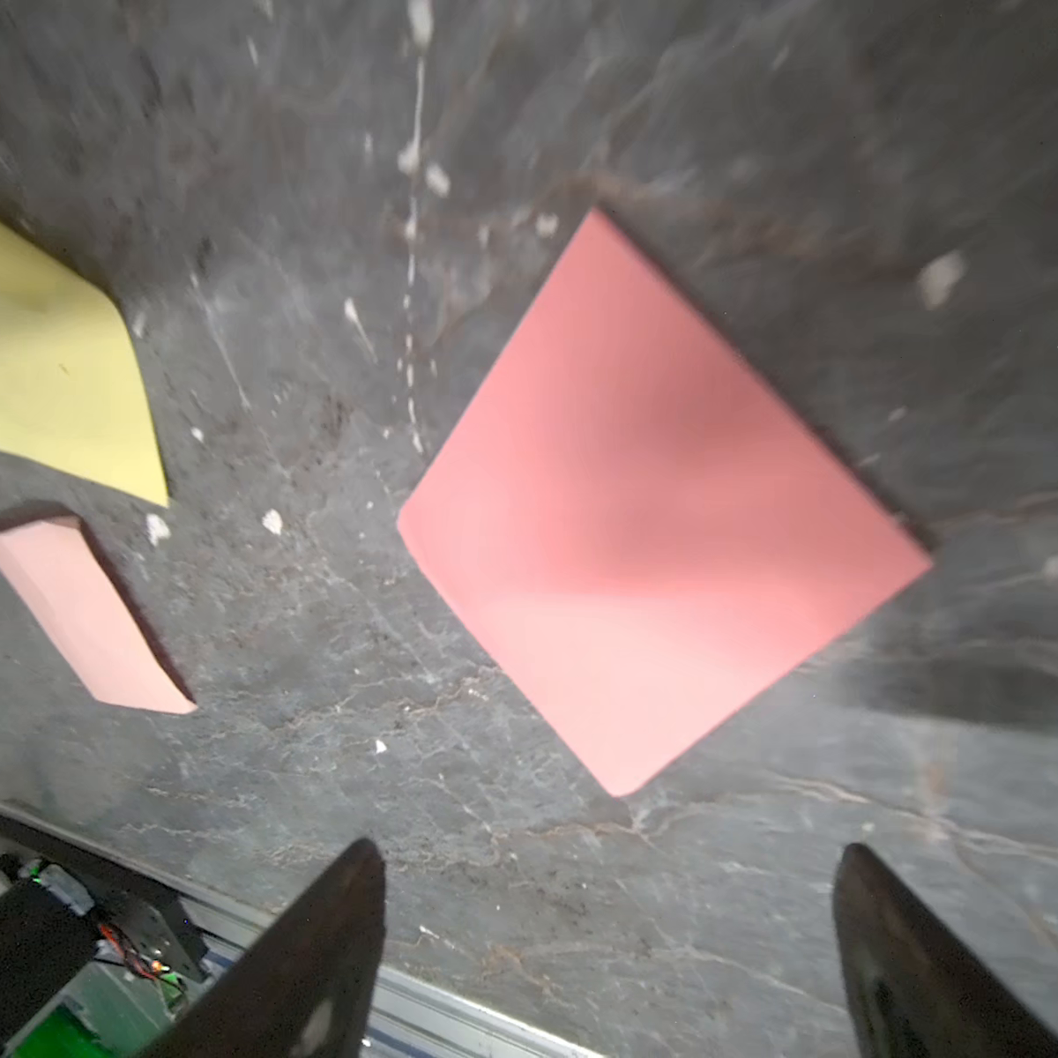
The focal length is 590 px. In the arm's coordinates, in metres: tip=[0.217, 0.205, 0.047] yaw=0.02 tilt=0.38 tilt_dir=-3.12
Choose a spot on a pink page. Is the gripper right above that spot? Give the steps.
Pink page: at (654, 512)
Going straight down, the gripper lands at: (691, 695)
Offset right in the image ≈ -0.010 m
Offset up in the image ≈ 0.039 m
Image right, in the arm's axes = (cos(yaw), sin(yaw)) = (cos(0.02), sin(0.02)) = (1.000, 0.020)
Image up, in the arm's axes = (-sin(yaw), cos(yaw)) = (-0.020, 1.000)
Move = offset right * image right + offset up * image up = -0.010 * (1.000, 0.020) + 0.039 * (-0.020, 1.000) = (-0.011, 0.039) m
New position = tip + move = (0.217, 0.205) + (-0.011, 0.039) = (0.206, 0.244) m
Length of the move = sqrt((-0.011)^2 + 0.039^2) = 0.041 m
Lined up (within 0.02 m)? 0.041 >= 0.02, so no
